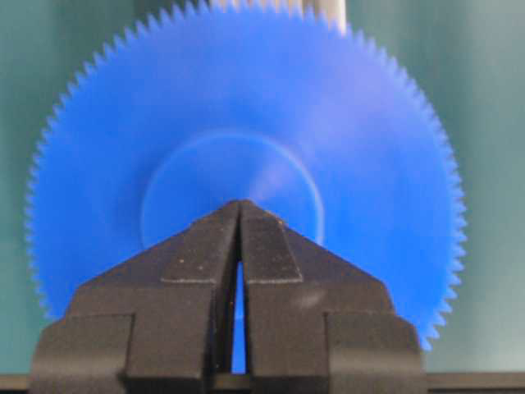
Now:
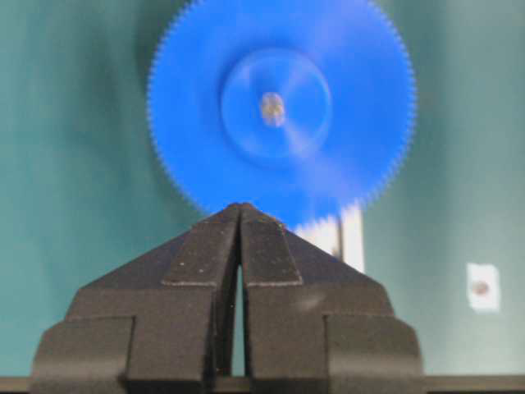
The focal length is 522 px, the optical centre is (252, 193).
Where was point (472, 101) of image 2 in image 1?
[523, 191]
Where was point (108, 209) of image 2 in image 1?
[23, 325]
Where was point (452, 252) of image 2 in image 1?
out of view
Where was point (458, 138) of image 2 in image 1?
[503, 241]
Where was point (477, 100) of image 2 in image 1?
out of view
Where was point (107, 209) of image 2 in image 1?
[22, 325]
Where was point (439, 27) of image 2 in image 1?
[479, 89]
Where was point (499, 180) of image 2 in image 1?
out of view
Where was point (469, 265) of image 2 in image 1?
out of view
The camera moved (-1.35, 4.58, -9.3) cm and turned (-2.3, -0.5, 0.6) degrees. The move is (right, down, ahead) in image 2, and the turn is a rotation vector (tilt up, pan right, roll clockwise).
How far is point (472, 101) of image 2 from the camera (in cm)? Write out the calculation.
In image 1: (523, 191)
Lens distortion: small
Without the rotation = (523, 191) rotated by (2.3, 0.5, -0.6) degrees = (529, 167)
Parallax in y = 167 - 101 = 66 px
Pixels from centre = 167 - 193 = -26 px
Depth = (focal length * move down - pixels from centre * move ahead) / parallax = (522 * 4.58 - (-26) * (-9.3)) / 66 = (2390.76 - 241.8) / 66 = 2148.96 / 66 = 32.6 cm
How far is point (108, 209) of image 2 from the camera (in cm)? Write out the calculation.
In image 1: (23, 325)
Lens distortion: small
Without the rotation = (23, 325) rotated by (2.3, 0.5, -0.6) degrees = (32, 305)
Parallax in y = 305 - 209 = 96 px
Pixels from centre = 305 - 193 = 112 px
Depth = (focal length * move down - pixels from centre * move ahead) / parallax = (522 * 4.58 - 112 * (-9.3)) / 96 = (2390.76 - (-1041.6)) / 96 = 3432.36 / 96 = 35.8 cm
